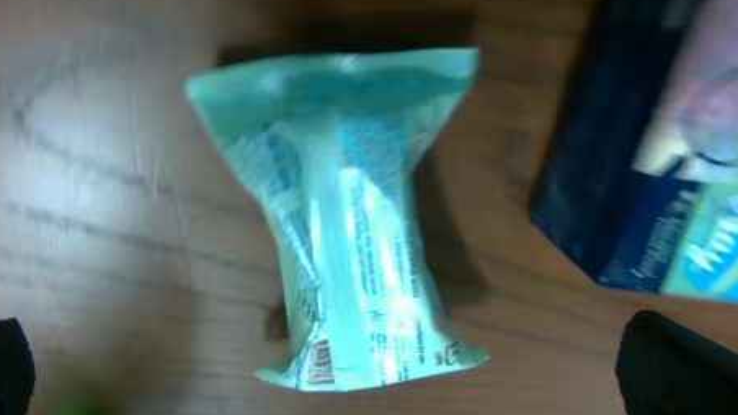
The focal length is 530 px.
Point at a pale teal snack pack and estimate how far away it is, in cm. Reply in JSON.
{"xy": [324, 123], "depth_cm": 15.3}
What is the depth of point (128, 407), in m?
0.213
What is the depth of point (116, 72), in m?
0.169
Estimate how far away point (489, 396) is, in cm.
23.3
